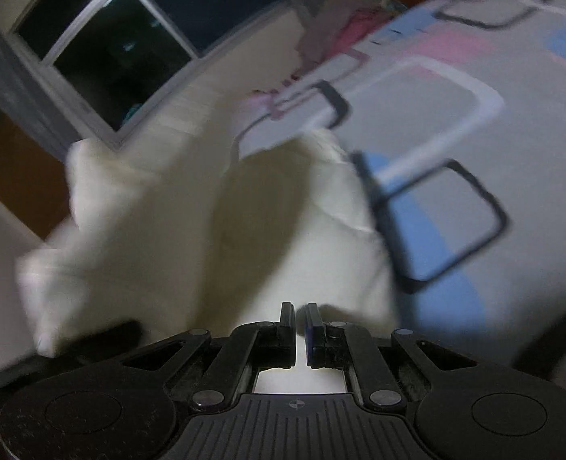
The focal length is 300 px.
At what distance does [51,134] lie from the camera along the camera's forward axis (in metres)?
1.576

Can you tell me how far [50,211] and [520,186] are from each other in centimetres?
286.1

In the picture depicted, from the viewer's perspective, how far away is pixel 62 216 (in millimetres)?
2076

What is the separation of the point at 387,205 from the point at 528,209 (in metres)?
0.139

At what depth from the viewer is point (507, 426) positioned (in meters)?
0.036

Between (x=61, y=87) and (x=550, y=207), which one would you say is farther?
(x=61, y=87)

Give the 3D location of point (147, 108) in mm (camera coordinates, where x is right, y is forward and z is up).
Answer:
(-969, 1868, 858)

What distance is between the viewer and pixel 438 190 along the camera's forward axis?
0.257m

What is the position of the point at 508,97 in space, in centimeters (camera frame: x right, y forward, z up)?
(26.7, 26.2, 16.3)

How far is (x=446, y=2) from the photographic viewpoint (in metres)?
0.535

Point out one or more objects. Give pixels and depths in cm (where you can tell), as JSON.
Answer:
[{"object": "bed", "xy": [540, 128], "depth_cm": 21.3}, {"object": "dark window", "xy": [127, 31]}]

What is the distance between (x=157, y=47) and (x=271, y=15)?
799mm

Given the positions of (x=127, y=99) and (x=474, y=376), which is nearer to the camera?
(x=474, y=376)

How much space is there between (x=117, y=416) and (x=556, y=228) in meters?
0.271

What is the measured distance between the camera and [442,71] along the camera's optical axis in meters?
0.370

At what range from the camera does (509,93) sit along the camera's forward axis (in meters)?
0.264

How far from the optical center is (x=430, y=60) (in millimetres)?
406

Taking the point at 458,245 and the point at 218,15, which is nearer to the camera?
the point at 458,245
